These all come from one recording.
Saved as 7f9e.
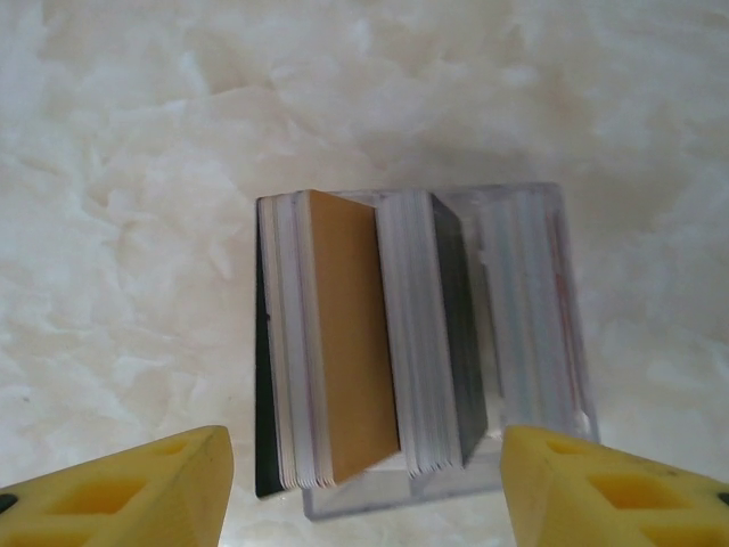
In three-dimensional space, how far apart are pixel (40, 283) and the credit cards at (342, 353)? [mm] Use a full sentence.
Between pixel (40, 283) and the credit cards at (342, 353), the distance is 167 mm.
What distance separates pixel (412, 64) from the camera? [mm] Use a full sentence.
The estimated depth of pixel (412, 64) from the camera is 219 mm.
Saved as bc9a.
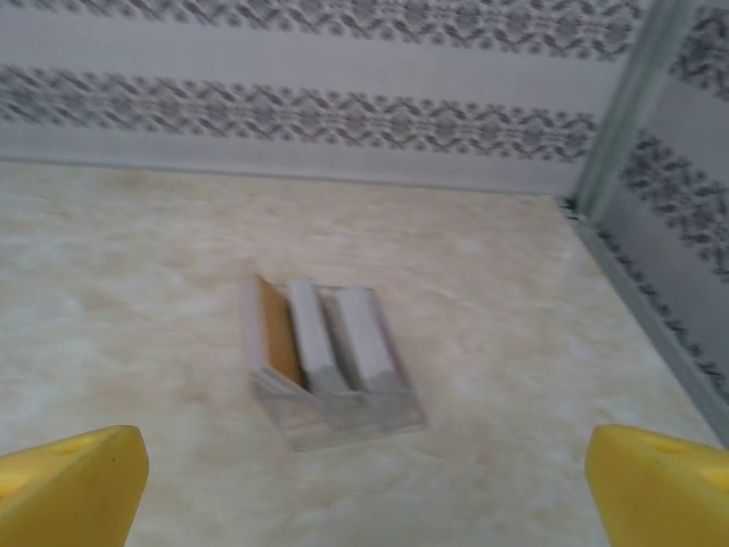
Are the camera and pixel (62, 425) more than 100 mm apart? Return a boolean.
true
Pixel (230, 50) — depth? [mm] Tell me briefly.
Pixel (230, 50) is at a depth of 532 mm.
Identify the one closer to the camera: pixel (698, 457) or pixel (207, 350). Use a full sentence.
Looking at pixel (698, 457) and pixel (207, 350), the camera sits closer to pixel (698, 457).
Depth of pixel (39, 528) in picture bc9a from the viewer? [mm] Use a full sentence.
From where the picture was taken, pixel (39, 528) in picture bc9a is about 65 mm away.
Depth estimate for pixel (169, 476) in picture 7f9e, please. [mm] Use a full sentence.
Pixel (169, 476) in picture 7f9e lies at roughly 69 mm from the camera.
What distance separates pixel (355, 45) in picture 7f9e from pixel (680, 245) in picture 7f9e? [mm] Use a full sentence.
The direct distance between pixel (355, 45) in picture 7f9e and pixel (680, 245) in picture 7f9e works out to 182 mm.
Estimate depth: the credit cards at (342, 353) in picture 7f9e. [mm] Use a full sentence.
The credit cards at (342, 353) in picture 7f9e is at a depth of 133 mm.
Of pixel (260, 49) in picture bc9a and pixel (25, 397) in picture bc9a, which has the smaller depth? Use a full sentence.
Between pixel (260, 49) in picture bc9a and pixel (25, 397) in picture bc9a, the one closer to the camera is pixel (25, 397) in picture bc9a.
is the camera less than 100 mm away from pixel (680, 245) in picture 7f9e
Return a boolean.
false
